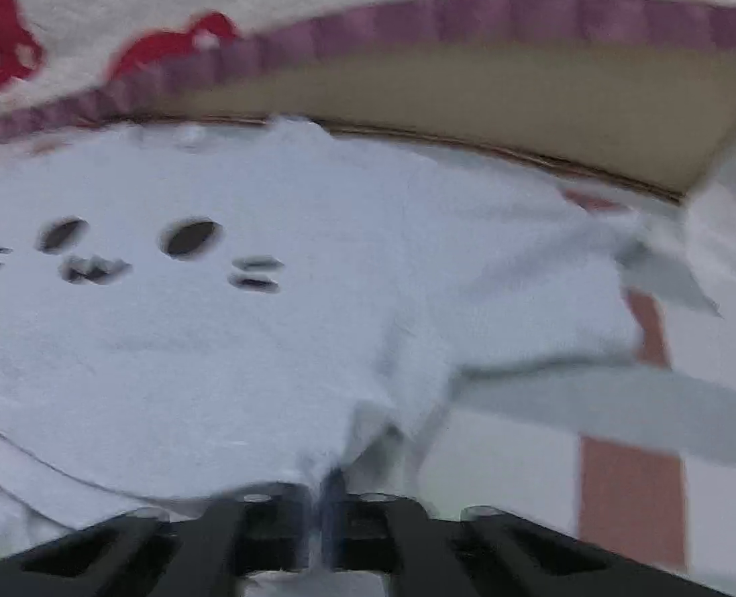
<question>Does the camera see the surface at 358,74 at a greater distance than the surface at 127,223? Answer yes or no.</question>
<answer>Yes</answer>
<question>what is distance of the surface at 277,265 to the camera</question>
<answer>About 31.3 cm</answer>
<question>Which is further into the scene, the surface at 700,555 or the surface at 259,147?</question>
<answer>The surface at 259,147</answer>
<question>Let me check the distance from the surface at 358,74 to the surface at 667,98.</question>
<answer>About 29.5 cm</answer>
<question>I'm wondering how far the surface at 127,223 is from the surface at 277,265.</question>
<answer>About 14.3 cm</answer>
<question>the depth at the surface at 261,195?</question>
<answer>About 37.7 cm</answer>
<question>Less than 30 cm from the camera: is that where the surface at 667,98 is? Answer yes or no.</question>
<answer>No</answer>
